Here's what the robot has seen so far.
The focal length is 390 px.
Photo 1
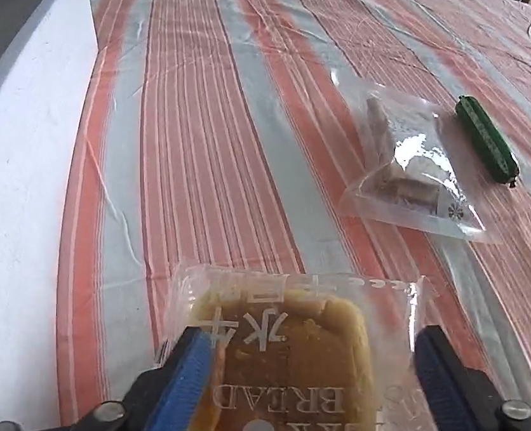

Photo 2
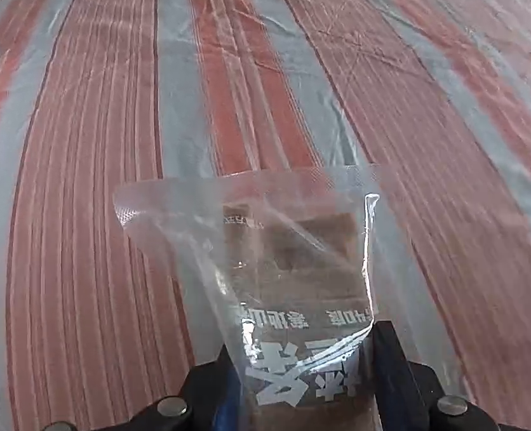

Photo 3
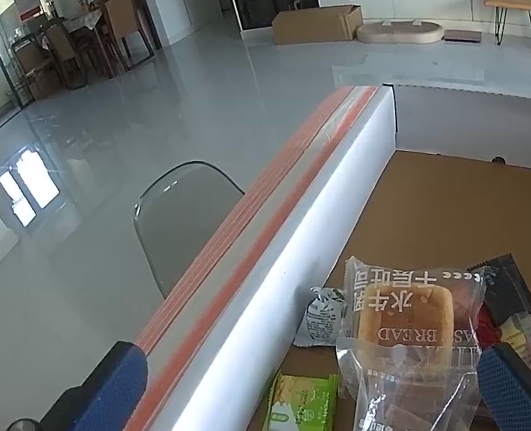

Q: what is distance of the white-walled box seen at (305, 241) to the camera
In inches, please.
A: 12.8 inches
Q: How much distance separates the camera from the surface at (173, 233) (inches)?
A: 31.7 inches
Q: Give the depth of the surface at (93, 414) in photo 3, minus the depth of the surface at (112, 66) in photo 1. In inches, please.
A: -10.3 inches
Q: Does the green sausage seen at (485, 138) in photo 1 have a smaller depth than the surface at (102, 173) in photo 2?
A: nope
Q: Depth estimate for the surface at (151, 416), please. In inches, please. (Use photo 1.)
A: 2.8 inches
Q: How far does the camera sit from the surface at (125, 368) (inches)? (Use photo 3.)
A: 3.6 inches
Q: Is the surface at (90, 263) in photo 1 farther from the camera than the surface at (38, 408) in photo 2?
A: yep
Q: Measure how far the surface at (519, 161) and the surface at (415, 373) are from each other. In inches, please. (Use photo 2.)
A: 7.8 inches
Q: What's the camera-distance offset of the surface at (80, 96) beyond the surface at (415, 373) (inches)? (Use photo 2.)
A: 5.2 inches
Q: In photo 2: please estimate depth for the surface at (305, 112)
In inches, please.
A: 8.6 inches
